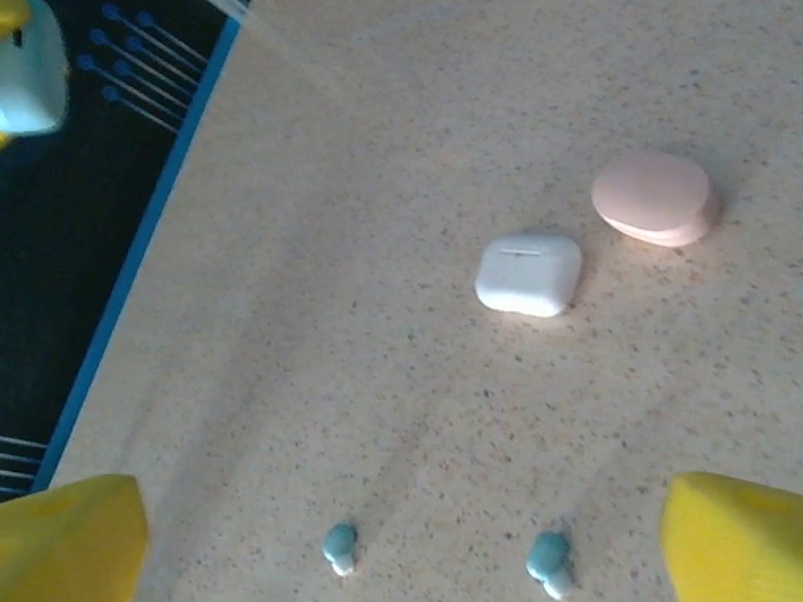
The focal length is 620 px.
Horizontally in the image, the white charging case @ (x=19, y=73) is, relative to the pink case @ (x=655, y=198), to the left.
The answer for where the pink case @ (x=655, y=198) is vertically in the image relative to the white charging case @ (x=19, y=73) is down.
